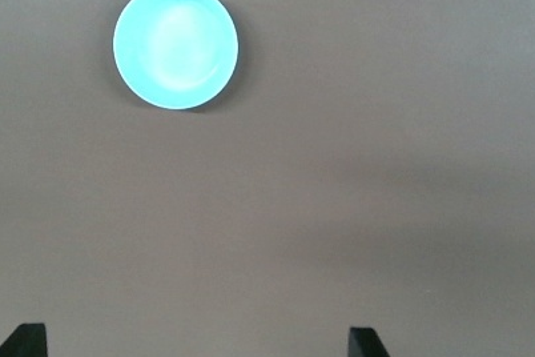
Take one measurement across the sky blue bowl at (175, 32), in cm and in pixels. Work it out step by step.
True size ≈ 12.2 cm
Edge pixels: (113, 45), (237, 45)
Size in the image = 237 - 113 = 124 px
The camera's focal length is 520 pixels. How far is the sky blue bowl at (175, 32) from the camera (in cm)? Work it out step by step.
Depth = focal length × true size / size in the image = 520 × 12.2 / 124 = 51.2 cm
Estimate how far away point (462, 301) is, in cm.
59.4
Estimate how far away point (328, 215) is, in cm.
57.5
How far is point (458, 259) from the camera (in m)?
0.583
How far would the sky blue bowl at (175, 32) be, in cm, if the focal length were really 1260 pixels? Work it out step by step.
Depth = focal length × true size / size in the image = 1260 × 12.2 / 124 = 124.0 cm
